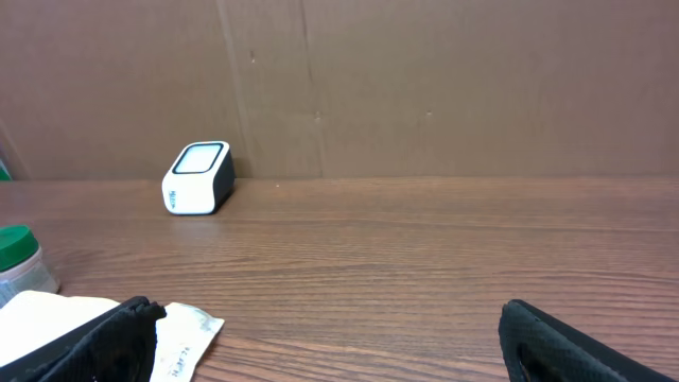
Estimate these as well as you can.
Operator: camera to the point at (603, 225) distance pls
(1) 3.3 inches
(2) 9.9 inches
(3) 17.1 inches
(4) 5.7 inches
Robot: 3
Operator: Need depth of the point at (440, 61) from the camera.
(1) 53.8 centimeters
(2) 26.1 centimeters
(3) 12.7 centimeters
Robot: 1
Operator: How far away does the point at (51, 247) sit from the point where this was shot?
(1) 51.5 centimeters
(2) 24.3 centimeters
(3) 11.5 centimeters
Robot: 1
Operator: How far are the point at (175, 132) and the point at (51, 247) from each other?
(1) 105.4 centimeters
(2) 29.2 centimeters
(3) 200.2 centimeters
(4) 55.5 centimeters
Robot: 2
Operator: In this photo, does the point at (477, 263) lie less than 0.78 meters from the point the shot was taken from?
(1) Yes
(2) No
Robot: 1
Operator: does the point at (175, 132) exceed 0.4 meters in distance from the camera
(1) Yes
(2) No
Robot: 1
